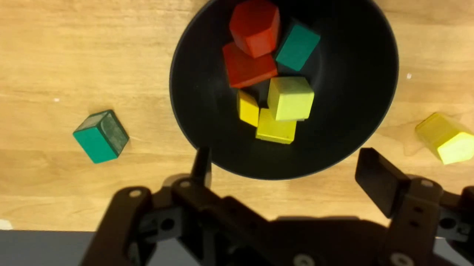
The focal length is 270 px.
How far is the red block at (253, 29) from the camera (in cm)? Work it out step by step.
Real size ≈ 3.7 cm
Opposite edges: (230, 29), (279, 29)
Size in pixels = 279 - 230 = 49 px
Depth = focal length · real size / size in pixels = 270 · 3.7 / 49 = 20.4 cm
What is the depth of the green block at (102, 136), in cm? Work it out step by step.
Real size ≈ 5.1 cm
Opposite edges: (88, 116), (117, 157)
Size in pixels = √((117 - 88)² + (157 - 116)²) = 50 px
Depth = focal length · real size / size in pixels = 270 · 5.1 / 50 = 27.5 cm
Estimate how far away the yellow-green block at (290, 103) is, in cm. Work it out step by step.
Real size ≈ 4.1 cm
Opposite edges: (290, 77), (290, 120)
Size in pixels = 120 - 77 = 43 px
Depth = focal length · real size / size in pixels = 270 · 4.1 / 43 = 25.7 cm
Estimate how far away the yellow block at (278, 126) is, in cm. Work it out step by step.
Real size ≈ 3.5 cm
Opposite edges: (258, 123), (295, 130)
Size in pixels = √((295 - 258)² + (130 - 123)²) = 38 px
Depth = focal length · real size / size in pixels = 270 · 3.5 / 38 = 24.9 cm
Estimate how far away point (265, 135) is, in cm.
25.5
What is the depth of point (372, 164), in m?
0.144
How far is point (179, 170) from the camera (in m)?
0.333
